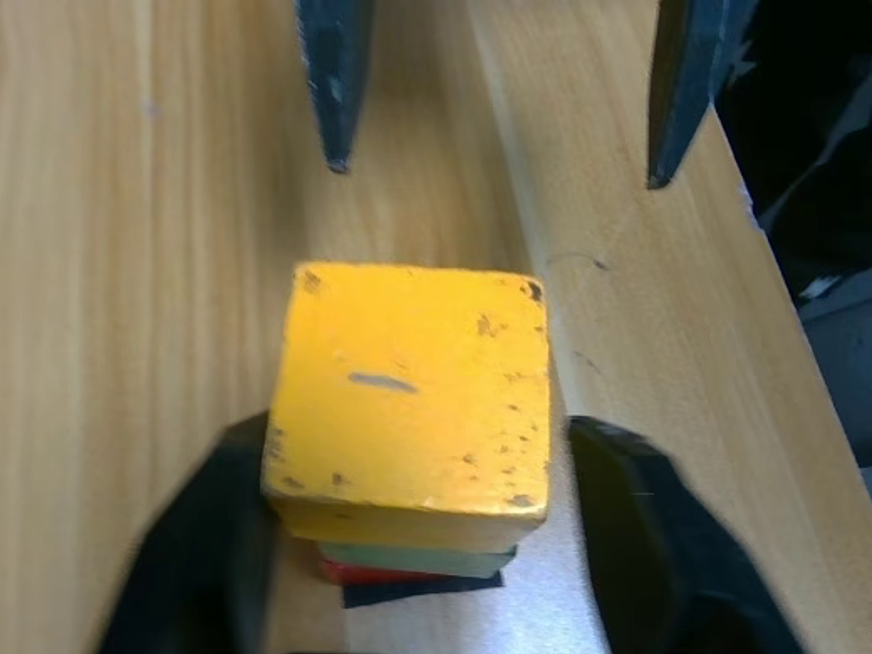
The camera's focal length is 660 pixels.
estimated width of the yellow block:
4.0 cm
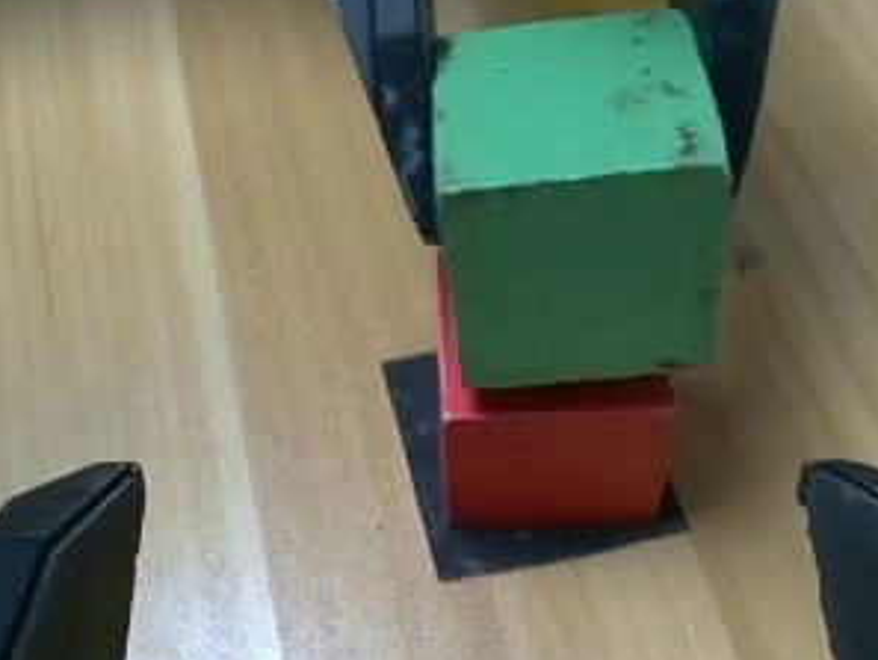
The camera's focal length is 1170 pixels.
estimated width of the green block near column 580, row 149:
4.0 cm
